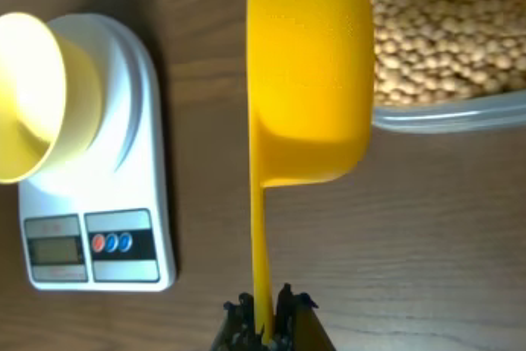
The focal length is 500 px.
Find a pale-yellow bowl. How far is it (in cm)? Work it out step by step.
Location: (28, 91)
Edge pixels: (29, 15), (29, 175)
Apparent size = 175 - 15 = 160 px
Real size: about 11.4 cm
Depth = focal length * real size / apparent size = 500 * 11.4 / 160 = 35.6 cm
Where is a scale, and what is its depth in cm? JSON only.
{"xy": [93, 199], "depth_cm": 38.3}
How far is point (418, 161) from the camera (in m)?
0.29
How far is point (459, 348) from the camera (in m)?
0.28
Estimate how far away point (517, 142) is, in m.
0.27
